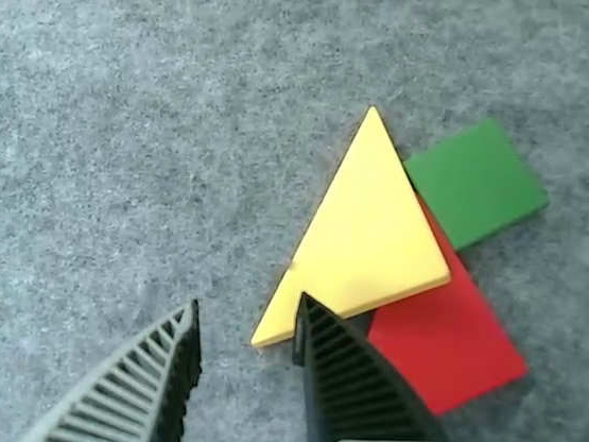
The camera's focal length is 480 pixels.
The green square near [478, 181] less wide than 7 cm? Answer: yes
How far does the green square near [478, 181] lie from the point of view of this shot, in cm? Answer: about 16.2 cm
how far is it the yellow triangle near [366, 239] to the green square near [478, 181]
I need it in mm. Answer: about 43 mm
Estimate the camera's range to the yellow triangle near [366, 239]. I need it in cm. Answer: about 15.8 cm
